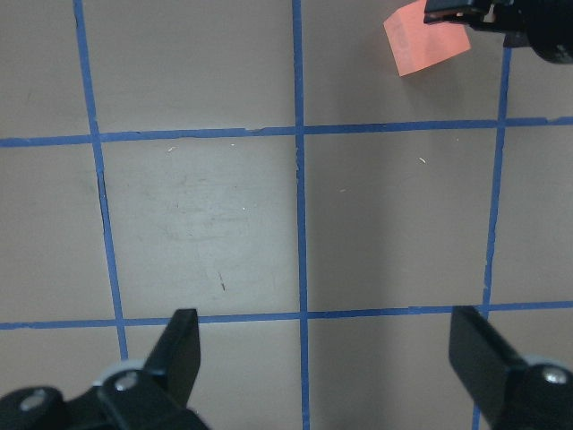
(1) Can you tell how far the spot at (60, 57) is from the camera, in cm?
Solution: 47.3 centimetres, roughly.
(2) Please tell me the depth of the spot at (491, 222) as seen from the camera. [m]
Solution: 0.528 metres.
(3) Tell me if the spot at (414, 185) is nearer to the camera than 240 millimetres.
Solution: No.
